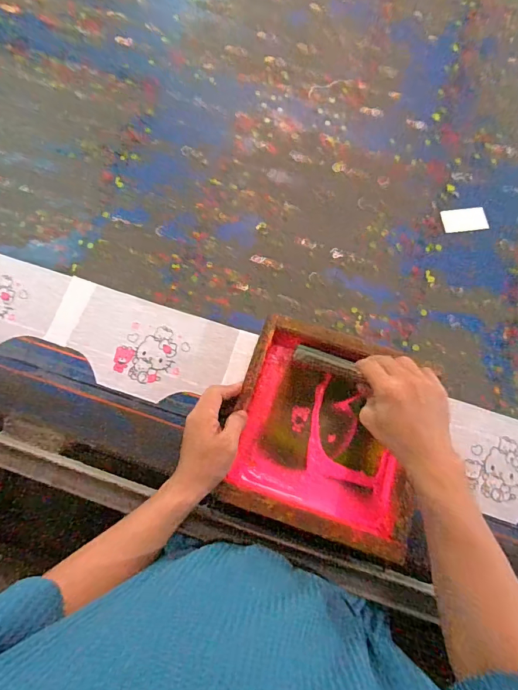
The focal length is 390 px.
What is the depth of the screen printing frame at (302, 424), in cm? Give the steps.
Edges: (216, 490), (406, 555)
True size ≈ 26.3 cm
Size in pixels = √((406 - 216)² + (555 - 490)²) = 201 px
Distance from the camera = focal length · true size / size in pixels = 390 · 26.3 / 201 = 51.0 cm
